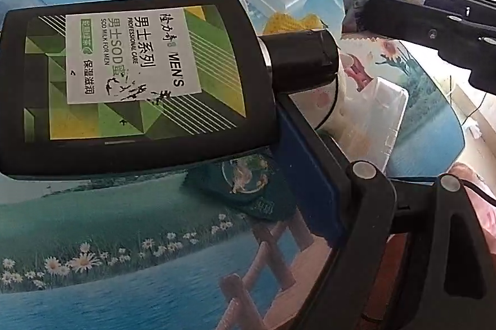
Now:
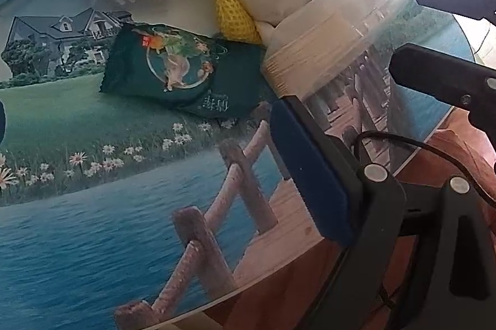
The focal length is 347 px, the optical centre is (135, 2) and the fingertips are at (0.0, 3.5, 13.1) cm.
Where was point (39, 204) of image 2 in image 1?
[118, 279]
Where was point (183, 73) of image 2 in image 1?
[246, 182]
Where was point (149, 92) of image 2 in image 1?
[220, 191]
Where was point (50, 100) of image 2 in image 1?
[125, 200]
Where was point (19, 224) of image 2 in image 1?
[104, 294]
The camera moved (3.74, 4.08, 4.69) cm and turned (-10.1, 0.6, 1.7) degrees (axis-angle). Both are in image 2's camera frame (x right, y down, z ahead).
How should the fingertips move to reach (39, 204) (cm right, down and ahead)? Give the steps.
Same point in image 1: (118, 279)
Lens distortion: too large to triangulate
Estimated depth ~ 13.6 cm
Right of the camera ~ -4.5 cm
Down from the camera ~ 9.4 cm
From the fingertips = (right, down, depth) - fingertips = (-4.5, 9.4, 13.6) - (0.0, 3.5, 13.1) = (-4.5, 5.9, 0.5) cm
Between the fingers? no
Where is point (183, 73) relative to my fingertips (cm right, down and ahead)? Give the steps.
Same point in image 1: (246, 182)
Lens distortion: too large to triangulate
Estimated depth ~ 17.8 cm
Right of the camera ~ 2.5 cm
Down from the camera ~ 3.8 cm
From the fingertips = (right, down, depth) - fingertips = (2.5, 3.8, 17.8) - (0.0, 3.5, 13.1) = (2.5, 0.3, 4.7) cm
Between the fingers? no
